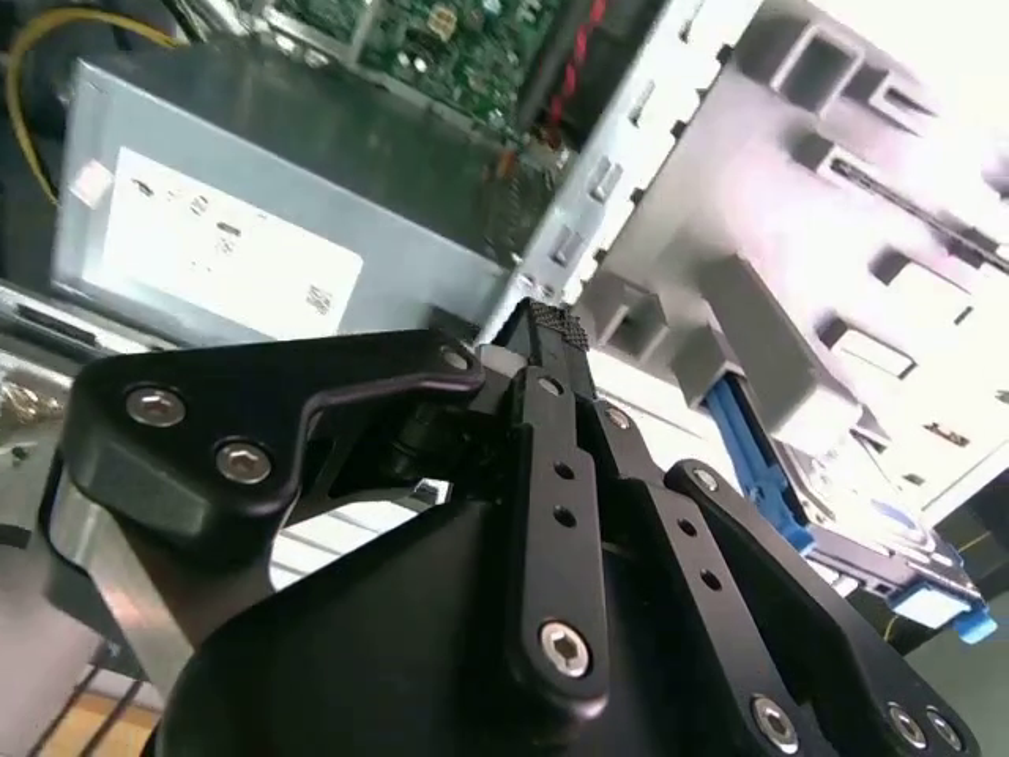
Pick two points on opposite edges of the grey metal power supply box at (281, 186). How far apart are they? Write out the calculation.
Real size ≈ 15.8 cm
Edge pixels: (62, 202), (487, 172)
Size in pixels = √((487 − 62)² + (202 − 172)²) = 426 px
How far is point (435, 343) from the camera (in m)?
0.113
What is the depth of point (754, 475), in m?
0.297
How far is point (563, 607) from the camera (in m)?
0.067
